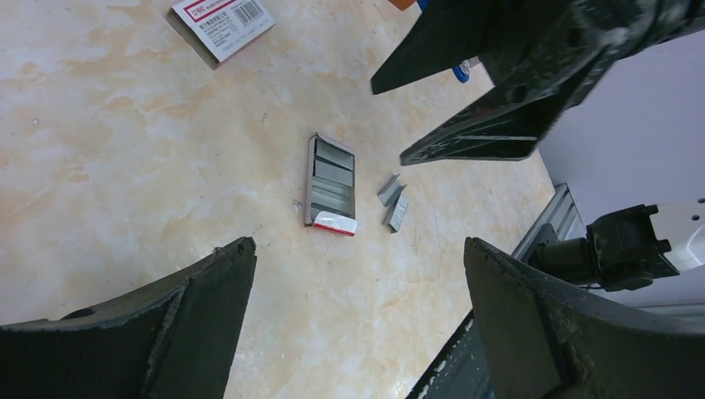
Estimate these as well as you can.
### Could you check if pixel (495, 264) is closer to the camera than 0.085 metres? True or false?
False

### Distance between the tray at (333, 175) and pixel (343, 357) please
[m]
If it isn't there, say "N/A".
0.127 metres

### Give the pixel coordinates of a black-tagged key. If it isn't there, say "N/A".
N/A

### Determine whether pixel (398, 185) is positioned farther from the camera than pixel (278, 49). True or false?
True

